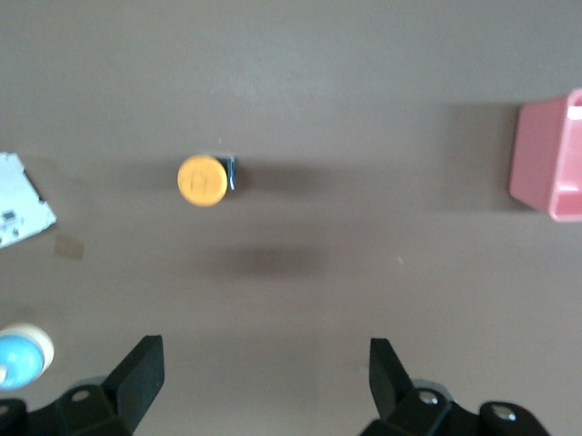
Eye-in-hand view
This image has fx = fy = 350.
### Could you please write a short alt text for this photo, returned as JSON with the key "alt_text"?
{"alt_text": "Black gripper fingers above a plain surface with a yellow-topped object, a pink container and other items near the edges"}

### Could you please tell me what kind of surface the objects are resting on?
A plain, smooth grey surface

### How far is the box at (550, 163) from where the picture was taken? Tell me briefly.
Close to 30.3 centimetres.

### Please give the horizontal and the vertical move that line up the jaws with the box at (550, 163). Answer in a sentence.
I'd say 23.6 centimetres right and 9.1 centimetres up.

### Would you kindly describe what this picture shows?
Two black gripper fingers reach in from the bottom over a grey surface holding a small object with a round yellow top, a pink container at the right, and a pale object and a round blue and white object at the left.

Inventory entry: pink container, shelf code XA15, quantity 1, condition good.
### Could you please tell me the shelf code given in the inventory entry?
XA15

